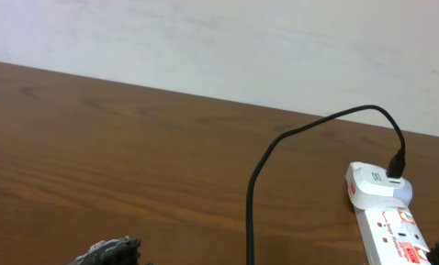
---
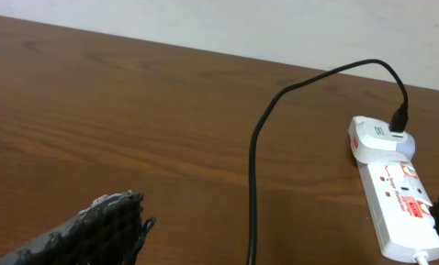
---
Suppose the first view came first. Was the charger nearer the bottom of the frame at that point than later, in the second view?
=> Yes
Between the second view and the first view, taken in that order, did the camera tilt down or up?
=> Up
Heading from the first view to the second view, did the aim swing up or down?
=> Down
